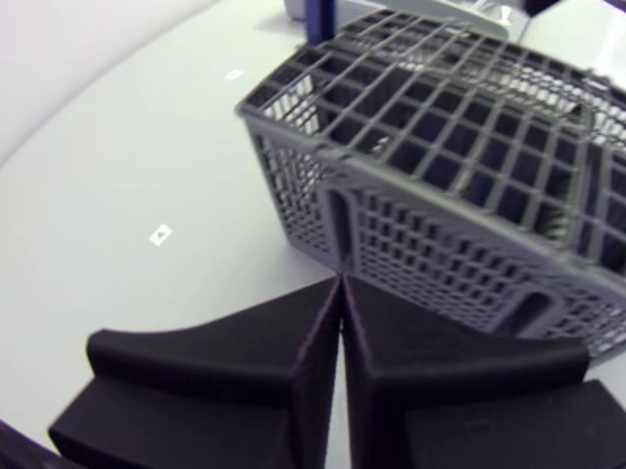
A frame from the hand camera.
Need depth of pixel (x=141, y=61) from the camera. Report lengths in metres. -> 0.47 m
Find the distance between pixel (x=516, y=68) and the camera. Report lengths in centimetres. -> 15 cm
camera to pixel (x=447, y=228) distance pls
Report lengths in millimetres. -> 127 mm
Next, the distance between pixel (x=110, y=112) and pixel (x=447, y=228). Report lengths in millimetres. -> 451 mm
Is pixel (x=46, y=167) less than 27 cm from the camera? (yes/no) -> no
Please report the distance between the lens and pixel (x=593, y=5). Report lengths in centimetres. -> 49 cm
